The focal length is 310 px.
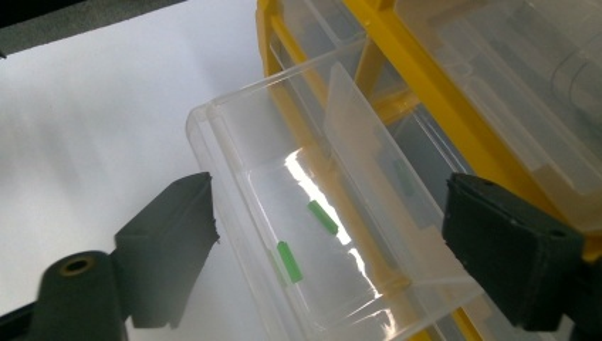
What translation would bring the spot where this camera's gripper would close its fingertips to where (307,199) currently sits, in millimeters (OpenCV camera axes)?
(-2, 24, 212)

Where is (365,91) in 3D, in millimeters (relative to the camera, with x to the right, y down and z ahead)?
(40, -49, 191)

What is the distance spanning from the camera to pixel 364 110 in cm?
14.6

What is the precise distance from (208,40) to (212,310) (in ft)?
1.076

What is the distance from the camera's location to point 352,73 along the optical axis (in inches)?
6.66

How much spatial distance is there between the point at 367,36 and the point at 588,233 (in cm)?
11.8

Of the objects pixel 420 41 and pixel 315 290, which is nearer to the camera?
pixel 420 41

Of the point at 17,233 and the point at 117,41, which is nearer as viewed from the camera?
the point at 17,233

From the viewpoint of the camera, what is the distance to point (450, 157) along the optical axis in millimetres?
218

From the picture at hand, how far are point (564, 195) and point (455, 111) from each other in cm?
4.5

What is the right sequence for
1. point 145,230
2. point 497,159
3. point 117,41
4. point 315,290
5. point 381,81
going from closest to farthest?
1. point 145,230
2. point 497,159
3. point 381,81
4. point 315,290
5. point 117,41

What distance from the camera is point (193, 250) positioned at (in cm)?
8.0

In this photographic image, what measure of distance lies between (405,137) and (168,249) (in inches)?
8.44

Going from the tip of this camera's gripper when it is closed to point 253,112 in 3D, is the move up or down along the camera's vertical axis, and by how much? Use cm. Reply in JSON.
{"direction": "up", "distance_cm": 3.5}

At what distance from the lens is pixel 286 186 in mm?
330

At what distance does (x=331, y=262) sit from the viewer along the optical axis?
300mm

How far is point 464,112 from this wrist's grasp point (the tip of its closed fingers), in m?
0.061

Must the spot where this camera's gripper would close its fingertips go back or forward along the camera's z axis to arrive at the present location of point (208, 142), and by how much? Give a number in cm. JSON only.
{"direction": "forward", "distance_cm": 1.8}

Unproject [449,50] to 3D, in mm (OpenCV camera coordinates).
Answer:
(62, -49, 127)

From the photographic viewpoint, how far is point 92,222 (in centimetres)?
31.1

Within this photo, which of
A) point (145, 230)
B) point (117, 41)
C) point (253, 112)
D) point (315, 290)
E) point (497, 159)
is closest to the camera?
point (145, 230)

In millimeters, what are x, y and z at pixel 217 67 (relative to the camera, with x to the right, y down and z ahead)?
(-105, -130, 390)

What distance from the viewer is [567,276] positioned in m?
0.062

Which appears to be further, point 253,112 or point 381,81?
point 381,81

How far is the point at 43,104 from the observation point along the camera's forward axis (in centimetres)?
36.2

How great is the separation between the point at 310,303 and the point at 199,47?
337 millimetres

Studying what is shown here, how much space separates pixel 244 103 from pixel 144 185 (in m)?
0.235
